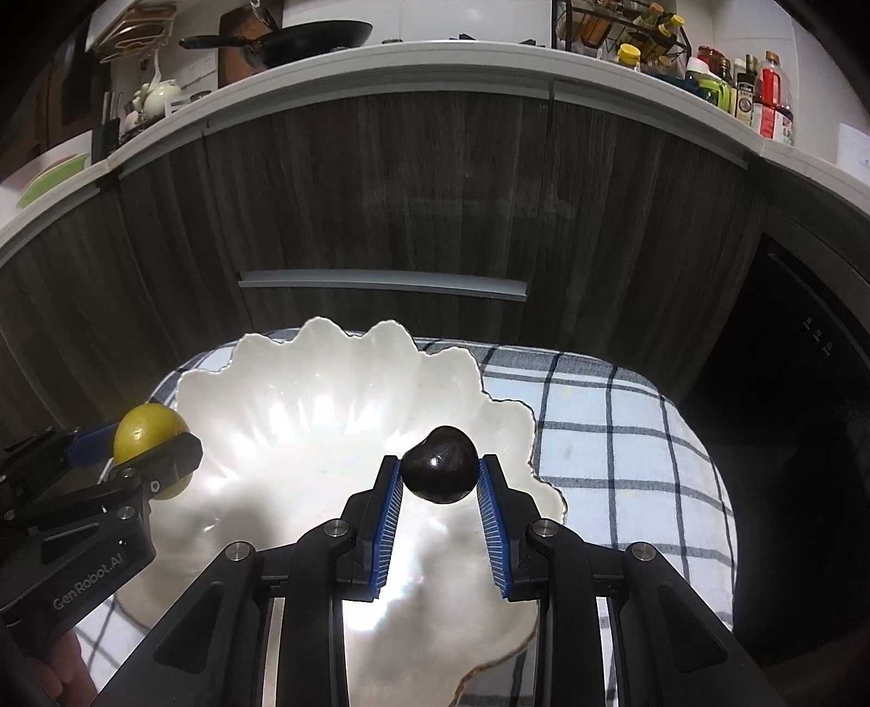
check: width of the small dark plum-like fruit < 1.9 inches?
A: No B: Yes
B
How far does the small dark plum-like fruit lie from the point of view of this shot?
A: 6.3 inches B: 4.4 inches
B
